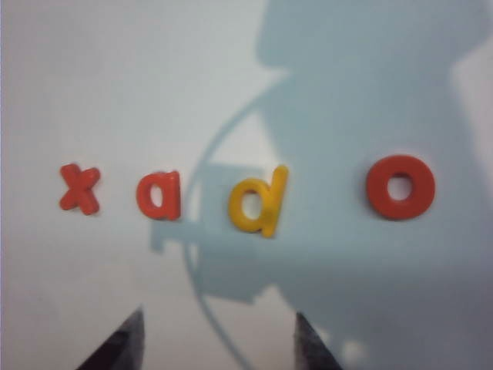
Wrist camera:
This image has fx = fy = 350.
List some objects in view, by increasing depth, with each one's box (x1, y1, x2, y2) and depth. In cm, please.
- red letter: [366, 155, 435, 220]; 13.0 cm
- yellow letter: [229, 166, 289, 237]; 14.7 cm
- red letter: [136, 171, 180, 220]; 16.0 cm
- red letter: [59, 163, 100, 215]; 17.7 cm

